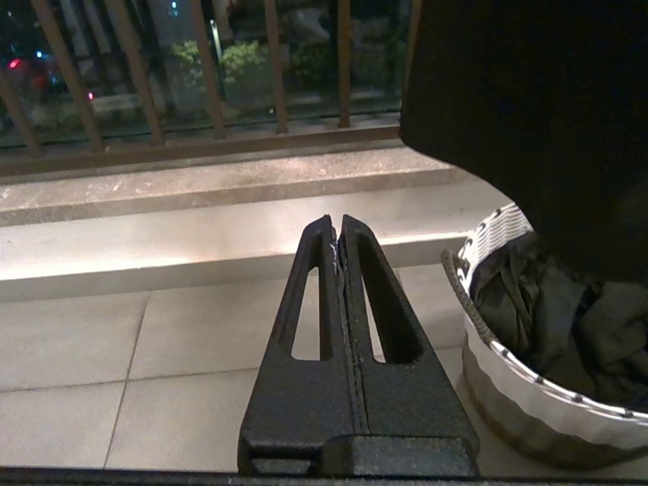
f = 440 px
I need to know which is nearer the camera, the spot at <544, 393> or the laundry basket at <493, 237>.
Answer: The spot at <544, 393>
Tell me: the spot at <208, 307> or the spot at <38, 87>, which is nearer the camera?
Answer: The spot at <38, 87>
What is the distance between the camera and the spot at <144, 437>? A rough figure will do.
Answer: 75 centimetres
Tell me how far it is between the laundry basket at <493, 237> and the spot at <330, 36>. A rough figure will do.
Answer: 46 centimetres
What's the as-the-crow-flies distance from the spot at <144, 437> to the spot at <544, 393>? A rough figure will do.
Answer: 64 centimetres
